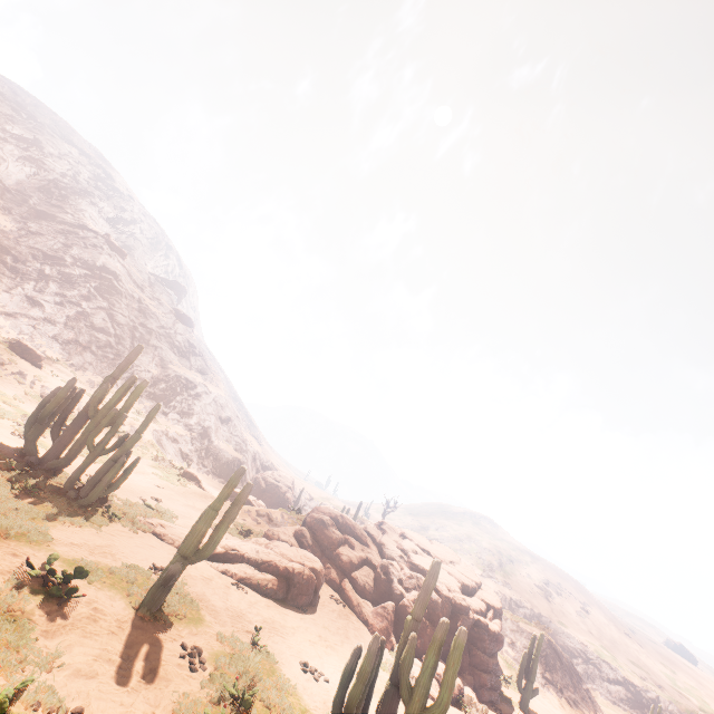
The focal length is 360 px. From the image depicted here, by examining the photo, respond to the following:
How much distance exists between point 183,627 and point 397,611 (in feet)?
37.6

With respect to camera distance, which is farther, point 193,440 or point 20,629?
point 193,440

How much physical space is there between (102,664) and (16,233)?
56.7 metres

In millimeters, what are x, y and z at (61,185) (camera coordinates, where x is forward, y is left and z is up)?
(61125, 50524, 29321)

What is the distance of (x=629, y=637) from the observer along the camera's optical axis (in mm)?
59344

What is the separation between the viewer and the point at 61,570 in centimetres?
709

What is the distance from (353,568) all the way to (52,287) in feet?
148

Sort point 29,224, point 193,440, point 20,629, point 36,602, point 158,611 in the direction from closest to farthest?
point 20,629
point 36,602
point 158,611
point 193,440
point 29,224

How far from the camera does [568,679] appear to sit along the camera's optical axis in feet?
88.8

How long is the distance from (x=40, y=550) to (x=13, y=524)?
0.80m

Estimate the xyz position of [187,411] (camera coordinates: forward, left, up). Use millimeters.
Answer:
(43656, 20669, -6617)

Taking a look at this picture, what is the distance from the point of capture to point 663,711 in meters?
41.0

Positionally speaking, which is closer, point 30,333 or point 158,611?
point 158,611

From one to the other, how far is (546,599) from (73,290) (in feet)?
266

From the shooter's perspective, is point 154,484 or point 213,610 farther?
point 154,484

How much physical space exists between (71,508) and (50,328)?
34.8 metres

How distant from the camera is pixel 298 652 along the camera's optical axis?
10.1 metres

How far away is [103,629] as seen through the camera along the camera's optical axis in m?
6.59

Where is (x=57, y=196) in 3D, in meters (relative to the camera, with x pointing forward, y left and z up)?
(59.25, 49.71, 26.57)

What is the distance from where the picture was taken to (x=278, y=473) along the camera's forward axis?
4806cm

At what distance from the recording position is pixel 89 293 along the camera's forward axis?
43.9 metres

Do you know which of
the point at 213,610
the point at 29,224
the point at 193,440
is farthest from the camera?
the point at 29,224

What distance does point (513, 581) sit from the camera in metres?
58.8
